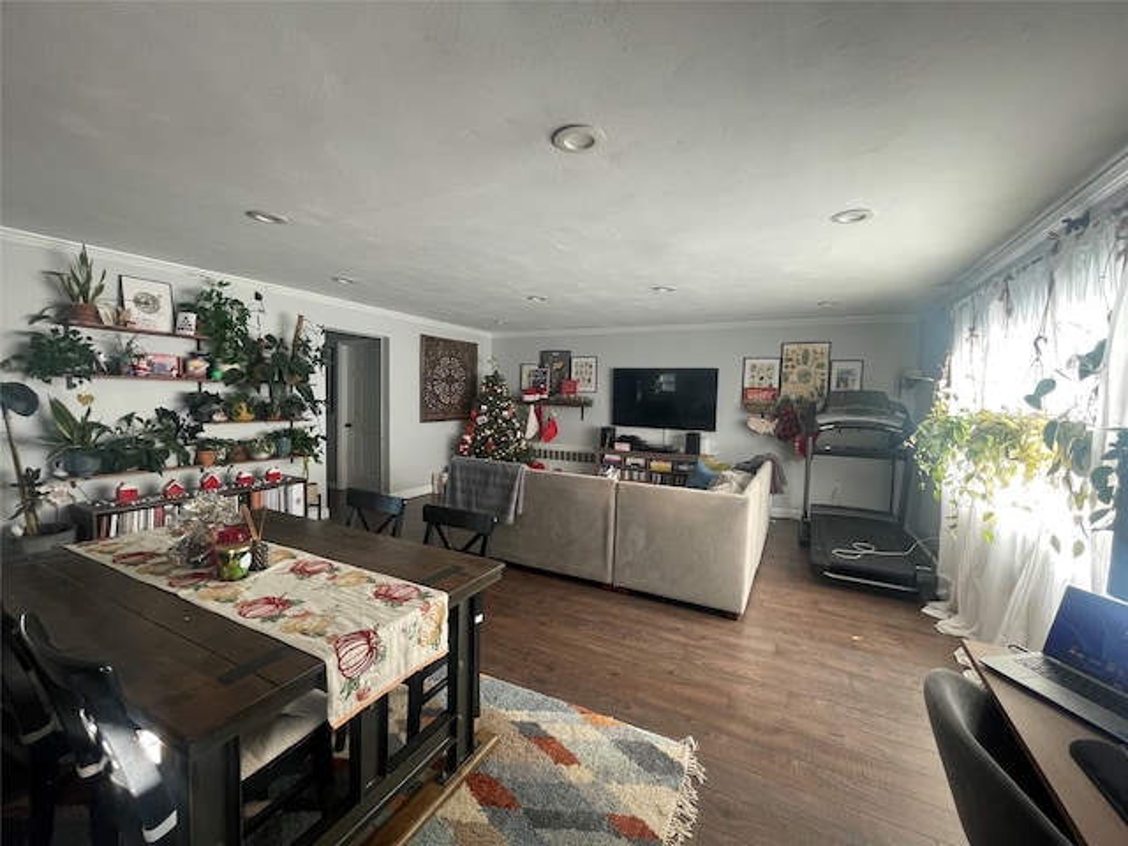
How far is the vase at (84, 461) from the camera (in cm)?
304.5
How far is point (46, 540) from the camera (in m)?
2.770
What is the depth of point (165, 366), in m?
3.576
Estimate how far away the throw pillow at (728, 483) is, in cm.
375.0
